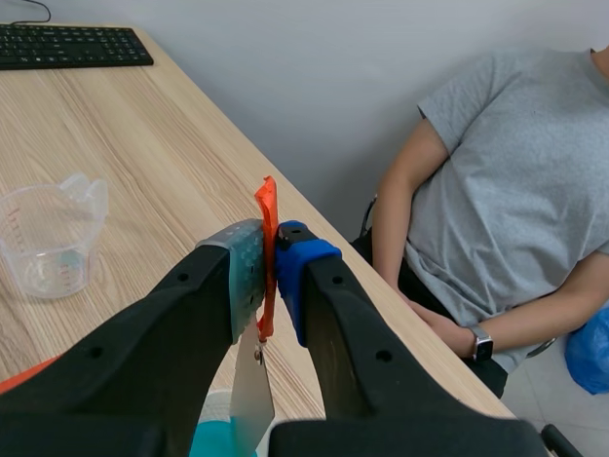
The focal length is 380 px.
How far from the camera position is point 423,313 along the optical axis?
0.680 metres

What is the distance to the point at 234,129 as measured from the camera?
0.682 meters

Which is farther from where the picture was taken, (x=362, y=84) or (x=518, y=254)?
(x=362, y=84)

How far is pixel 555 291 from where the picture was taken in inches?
29.37

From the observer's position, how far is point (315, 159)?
1034mm

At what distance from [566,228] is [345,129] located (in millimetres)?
530

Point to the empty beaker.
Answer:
[50, 238]

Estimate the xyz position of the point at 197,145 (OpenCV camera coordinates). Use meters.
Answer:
(-0.174, -0.134, 0.618)

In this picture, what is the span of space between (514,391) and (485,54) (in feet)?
4.111

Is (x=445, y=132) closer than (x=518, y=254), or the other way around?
(x=518, y=254)

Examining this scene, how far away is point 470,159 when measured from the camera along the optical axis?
745mm

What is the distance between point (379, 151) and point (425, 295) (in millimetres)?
426

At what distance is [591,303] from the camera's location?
2.373ft

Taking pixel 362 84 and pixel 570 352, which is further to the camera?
pixel 570 352

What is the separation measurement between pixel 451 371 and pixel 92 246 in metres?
0.442

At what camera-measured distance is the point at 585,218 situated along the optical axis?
671mm

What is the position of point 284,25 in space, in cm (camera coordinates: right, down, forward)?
(-4.3, -42.7, 79.7)

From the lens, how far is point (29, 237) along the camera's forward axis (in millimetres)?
398

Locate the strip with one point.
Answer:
(251,391)
